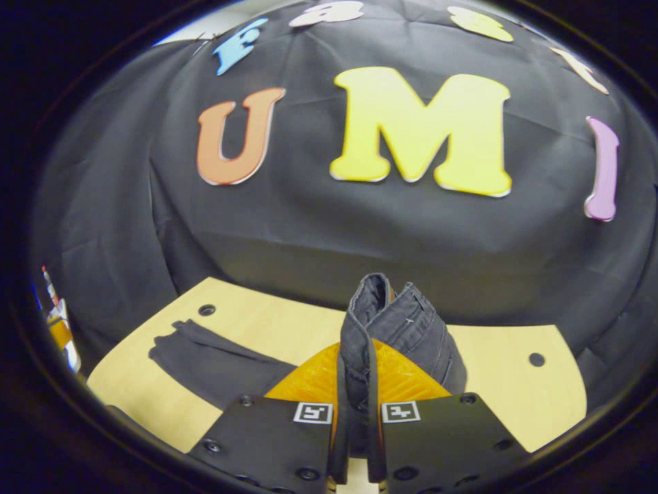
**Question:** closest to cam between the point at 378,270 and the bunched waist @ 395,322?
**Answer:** The bunched waist @ 395,322

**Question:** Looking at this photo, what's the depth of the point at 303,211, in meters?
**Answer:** 0.506 meters

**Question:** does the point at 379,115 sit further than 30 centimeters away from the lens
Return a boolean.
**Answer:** True

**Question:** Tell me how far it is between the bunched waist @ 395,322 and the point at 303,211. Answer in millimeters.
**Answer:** 397 millimeters

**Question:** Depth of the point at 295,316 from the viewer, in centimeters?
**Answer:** 53.2 centimeters

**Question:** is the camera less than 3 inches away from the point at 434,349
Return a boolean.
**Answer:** False

